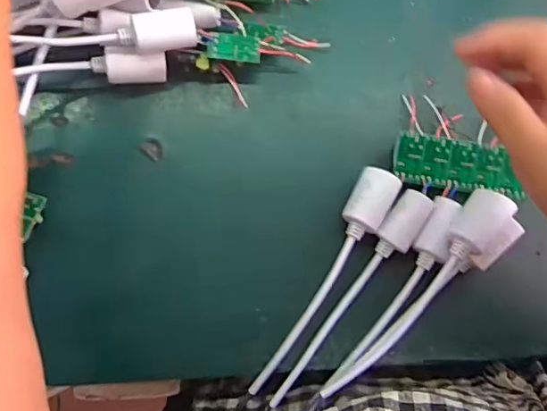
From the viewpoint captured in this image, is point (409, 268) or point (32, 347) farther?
point (409, 268)

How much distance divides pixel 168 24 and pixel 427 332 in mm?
299

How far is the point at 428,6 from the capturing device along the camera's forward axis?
43.7cm

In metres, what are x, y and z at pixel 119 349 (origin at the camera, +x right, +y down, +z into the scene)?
(-0.121, 0.113, 0.423)

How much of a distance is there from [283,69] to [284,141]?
6.0 cm

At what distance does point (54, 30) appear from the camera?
39.3 cm

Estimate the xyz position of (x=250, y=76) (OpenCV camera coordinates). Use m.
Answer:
(-0.018, -0.105, 0.422)

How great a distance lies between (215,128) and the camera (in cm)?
42.1

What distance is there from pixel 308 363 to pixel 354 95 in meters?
0.21

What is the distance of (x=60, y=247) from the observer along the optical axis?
406 mm

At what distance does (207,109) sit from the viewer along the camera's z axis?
1.379ft

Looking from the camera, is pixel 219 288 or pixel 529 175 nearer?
pixel 529 175

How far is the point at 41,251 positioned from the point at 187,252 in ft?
0.36

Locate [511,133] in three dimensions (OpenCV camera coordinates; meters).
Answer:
(0.126, -0.038, 0.273)

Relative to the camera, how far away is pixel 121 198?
1.365 ft

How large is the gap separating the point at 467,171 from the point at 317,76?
5.55 inches

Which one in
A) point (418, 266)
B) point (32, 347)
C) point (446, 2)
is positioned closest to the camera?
point (32, 347)

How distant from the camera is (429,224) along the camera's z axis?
0.39m

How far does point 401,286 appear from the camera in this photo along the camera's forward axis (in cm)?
39.9

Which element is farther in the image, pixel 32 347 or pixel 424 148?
pixel 424 148

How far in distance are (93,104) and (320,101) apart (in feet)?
0.60

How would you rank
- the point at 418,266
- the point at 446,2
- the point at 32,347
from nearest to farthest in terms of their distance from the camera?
the point at 32,347 < the point at 418,266 < the point at 446,2

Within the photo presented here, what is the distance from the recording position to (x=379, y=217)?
15.30 inches
